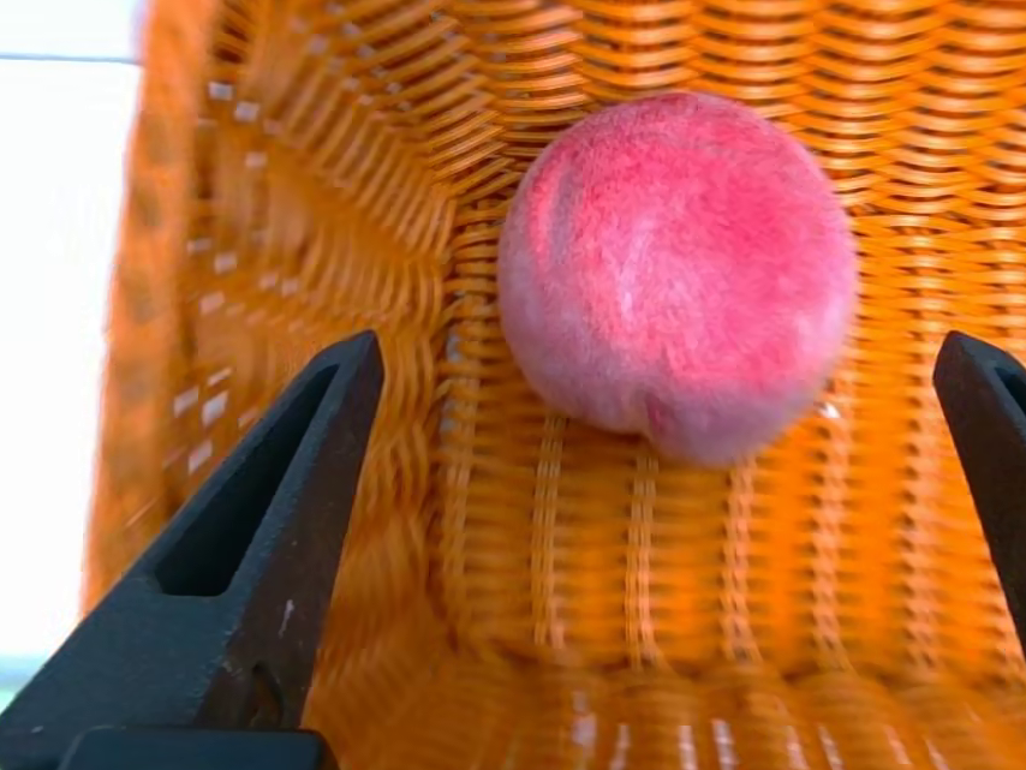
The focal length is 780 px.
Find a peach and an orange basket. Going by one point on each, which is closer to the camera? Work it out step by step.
Peach: at (675, 246), depth ≈ 12.6 cm
Orange basket: at (638, 631), depth ≈ 19.0 cm
Comparison: 12.6 < 19.0
Closer to the camera: peach
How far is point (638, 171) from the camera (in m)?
0.13
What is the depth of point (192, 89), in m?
0.12
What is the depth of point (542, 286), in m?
0.14
